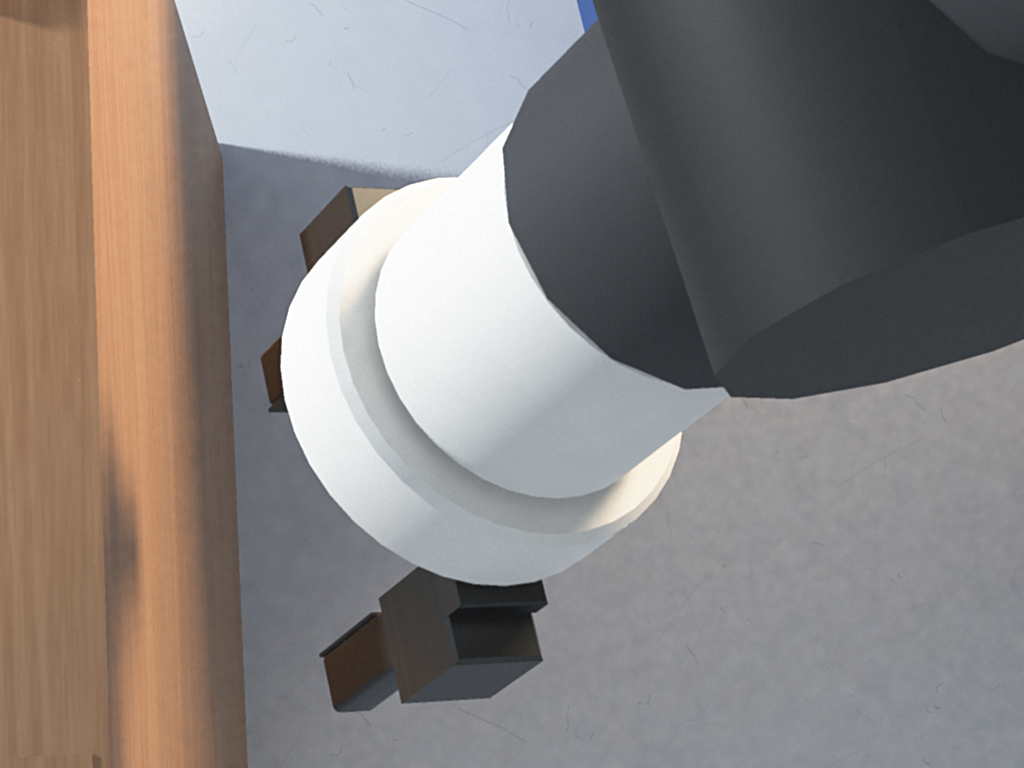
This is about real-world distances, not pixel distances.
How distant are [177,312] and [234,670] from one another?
0.155m

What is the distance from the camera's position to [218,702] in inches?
32.99

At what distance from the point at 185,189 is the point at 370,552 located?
163 mm

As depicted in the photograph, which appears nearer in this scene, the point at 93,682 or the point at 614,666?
the point at 93,682

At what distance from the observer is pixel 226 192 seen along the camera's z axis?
3.192ft

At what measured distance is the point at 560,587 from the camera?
37.01 inches

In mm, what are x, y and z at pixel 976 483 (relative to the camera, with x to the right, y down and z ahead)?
(154, 33, 948)

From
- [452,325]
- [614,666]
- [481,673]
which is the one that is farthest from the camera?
[614,666]

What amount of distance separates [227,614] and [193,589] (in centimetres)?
10.2

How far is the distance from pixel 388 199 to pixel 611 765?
15.15 inches

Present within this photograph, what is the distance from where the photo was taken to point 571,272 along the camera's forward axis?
50.4 centimetres

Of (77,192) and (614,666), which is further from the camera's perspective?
(614,666)

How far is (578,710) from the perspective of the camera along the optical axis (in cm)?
93.0

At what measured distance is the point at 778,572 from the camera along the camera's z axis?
3.088 feet

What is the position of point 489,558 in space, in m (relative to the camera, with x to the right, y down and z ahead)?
(-0.004, 0.035, 0.567)

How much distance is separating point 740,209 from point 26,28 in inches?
9.35

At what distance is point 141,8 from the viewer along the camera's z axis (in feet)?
2.440

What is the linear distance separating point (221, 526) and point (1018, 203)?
1.614 ft

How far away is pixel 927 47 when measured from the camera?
1.417 ft

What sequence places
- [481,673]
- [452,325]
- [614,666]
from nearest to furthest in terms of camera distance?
[452,325] < [481,673] < [614,666]

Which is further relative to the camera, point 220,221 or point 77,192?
point 220,221

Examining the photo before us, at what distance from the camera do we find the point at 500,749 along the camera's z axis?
927mm

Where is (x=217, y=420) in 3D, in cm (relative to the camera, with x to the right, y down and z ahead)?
(-9.2, 1.1, 89.3)
